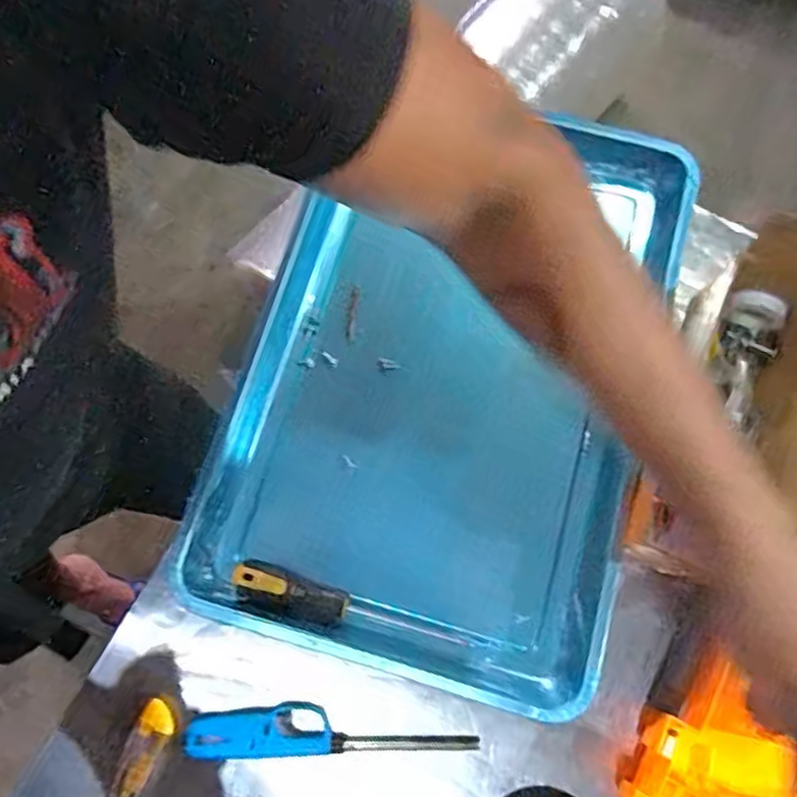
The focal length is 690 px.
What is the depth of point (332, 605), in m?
0.62
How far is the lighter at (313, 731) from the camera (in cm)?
61.5
